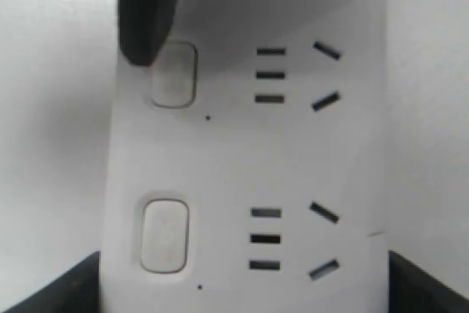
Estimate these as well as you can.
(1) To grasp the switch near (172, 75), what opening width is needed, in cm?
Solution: 1.2 cm
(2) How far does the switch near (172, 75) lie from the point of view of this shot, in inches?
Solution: 4.2 in
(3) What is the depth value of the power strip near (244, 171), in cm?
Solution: 10.0 cm
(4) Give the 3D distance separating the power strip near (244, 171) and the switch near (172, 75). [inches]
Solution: 1.2 in
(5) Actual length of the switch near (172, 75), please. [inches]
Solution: 0.7 in
